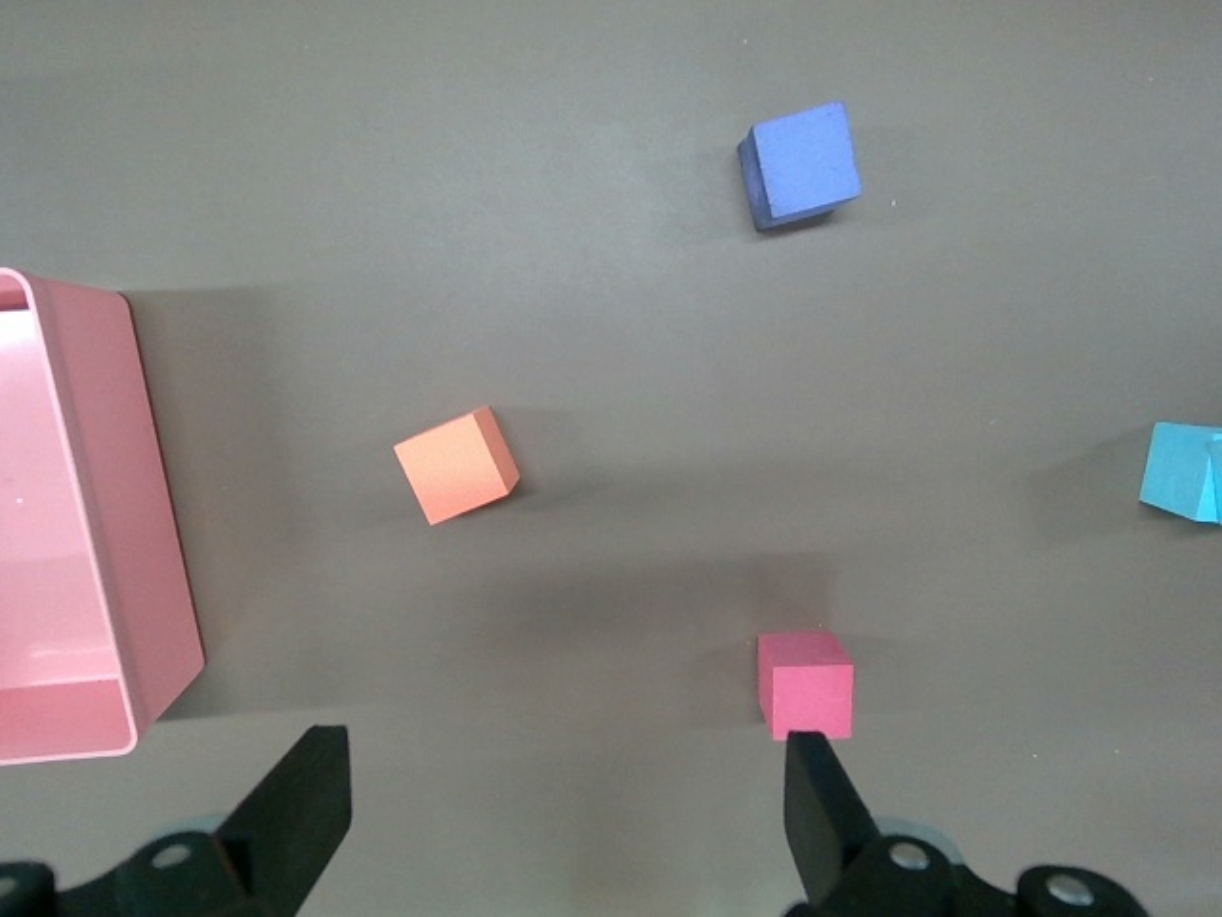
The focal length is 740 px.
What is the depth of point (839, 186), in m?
0.460
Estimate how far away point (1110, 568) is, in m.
0.578
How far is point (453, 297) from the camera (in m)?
0.534
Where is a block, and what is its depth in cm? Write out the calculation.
Location: (461, 469)
Opposite edges: (412, 486), (507, 446)
Size in the image = √((507 - 412)² + (486 - 446)²) = 103 px
Physical size ≈ 7.2 cm
Depth = focal length · physical size / size in the image = 740 · 7.2 / 103 = 51.7 cm
